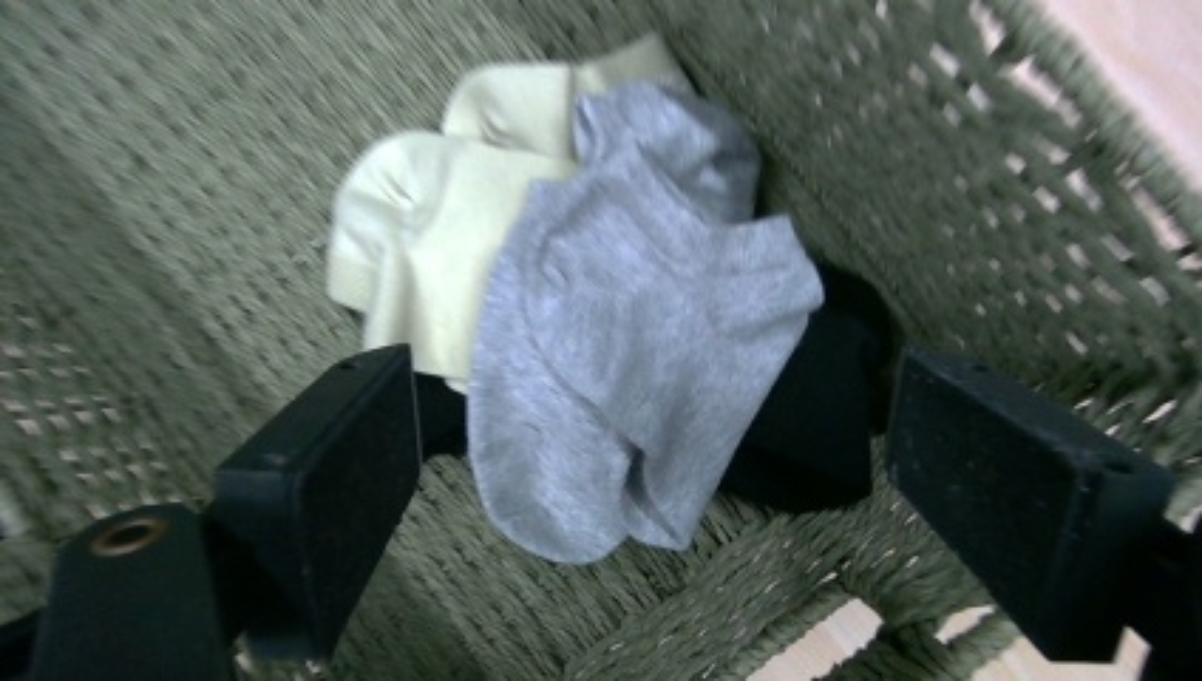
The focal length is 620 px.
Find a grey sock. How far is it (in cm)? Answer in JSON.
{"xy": [653, 299], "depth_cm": 17.8}
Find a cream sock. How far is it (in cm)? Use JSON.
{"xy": [432, 194], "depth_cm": 21.0}
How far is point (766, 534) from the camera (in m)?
0.21
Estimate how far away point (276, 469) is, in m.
0.06
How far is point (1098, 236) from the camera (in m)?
0.13
